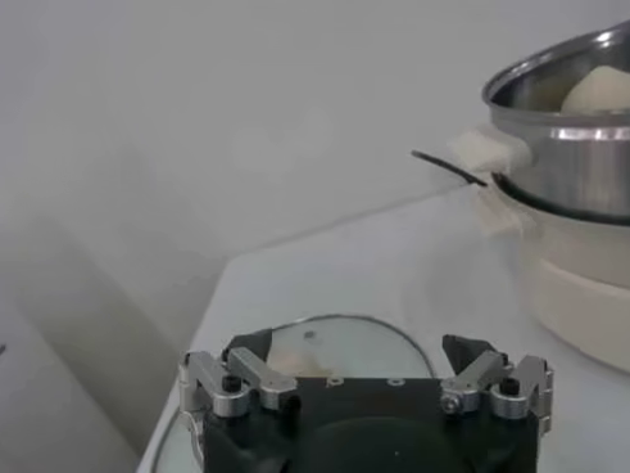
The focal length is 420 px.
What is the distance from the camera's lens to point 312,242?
727mm

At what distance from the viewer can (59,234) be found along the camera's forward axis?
0.774 m

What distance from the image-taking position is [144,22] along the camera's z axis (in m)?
0.617

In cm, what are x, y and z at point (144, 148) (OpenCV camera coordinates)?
(-27.7, -14.3, 70.2)

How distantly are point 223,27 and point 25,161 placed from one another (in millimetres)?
400

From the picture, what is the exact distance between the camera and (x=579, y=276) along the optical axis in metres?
0.312

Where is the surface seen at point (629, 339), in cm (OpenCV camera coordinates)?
(23.2, 7.6, 29.7)

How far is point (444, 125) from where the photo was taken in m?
0.671

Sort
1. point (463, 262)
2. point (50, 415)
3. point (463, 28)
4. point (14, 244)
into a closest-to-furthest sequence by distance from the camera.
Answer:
1. point (463, 262)
2. point (463, 28)
3. point (50, 415)
4. point (14, 244)

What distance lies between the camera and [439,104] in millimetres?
656

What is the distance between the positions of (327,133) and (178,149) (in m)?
0.245

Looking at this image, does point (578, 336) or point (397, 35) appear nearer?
point (578, 336)

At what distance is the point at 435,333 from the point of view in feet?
1.449

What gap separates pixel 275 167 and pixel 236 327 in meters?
0.276

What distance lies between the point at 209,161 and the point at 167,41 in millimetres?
185

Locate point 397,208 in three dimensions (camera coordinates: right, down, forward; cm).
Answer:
(14.3, -4.8, 72.8)

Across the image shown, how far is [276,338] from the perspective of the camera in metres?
0.515

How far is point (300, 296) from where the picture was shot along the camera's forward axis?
0.590 meters

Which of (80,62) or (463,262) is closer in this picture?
(463,262)

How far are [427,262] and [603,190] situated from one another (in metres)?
0.314

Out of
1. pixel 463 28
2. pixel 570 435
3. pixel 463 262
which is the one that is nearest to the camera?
pixel 570 435

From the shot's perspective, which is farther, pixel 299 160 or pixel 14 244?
pixel 14 244

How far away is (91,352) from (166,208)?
38.9 centimetres
